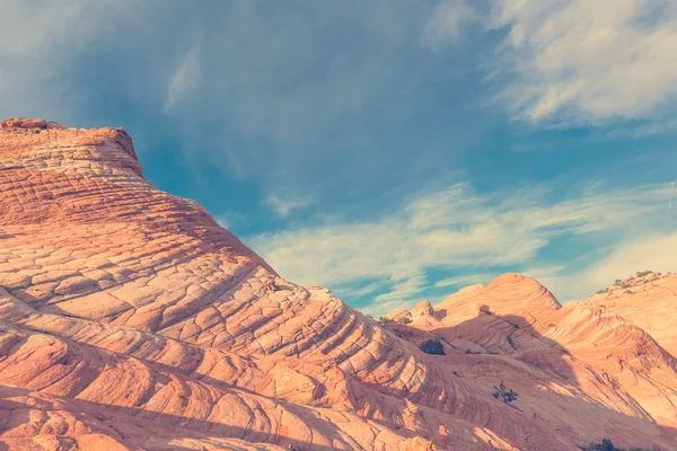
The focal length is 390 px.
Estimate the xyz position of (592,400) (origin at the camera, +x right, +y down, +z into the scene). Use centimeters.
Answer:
(2907, 2005, 4450)

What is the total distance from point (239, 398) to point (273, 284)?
14.8m

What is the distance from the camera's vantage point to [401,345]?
1340 inches

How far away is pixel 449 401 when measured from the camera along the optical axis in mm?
31172

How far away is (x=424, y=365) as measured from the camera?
32.8 meters

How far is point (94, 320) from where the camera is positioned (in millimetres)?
22234

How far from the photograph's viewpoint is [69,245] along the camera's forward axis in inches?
1105

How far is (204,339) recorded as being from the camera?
25.0 m

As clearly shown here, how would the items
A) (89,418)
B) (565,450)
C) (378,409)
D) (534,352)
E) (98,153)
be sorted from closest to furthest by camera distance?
(89,418) < (378,409) < (565,450) < (98,153) < (534,352)

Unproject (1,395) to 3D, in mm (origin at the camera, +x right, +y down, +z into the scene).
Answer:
(-10337, 5212, 11953)

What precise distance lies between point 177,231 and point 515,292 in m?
62.8

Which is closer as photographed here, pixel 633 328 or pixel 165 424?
pixel 165 424

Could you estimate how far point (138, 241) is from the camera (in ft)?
101

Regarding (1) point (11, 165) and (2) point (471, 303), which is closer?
(1) point (11, 165)

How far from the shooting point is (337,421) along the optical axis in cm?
1938

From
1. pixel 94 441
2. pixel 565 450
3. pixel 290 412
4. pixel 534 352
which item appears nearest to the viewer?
pixel 94 441

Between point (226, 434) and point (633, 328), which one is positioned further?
point (633, 328)

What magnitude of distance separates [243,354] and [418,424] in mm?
11601

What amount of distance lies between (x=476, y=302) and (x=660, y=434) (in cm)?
3473

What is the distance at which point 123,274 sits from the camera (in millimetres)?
26328

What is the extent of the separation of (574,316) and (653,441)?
75.6 ft

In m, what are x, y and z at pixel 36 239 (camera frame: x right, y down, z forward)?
(-21.94, 1.03, 28.31)

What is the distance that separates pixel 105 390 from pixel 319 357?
46.3 feet
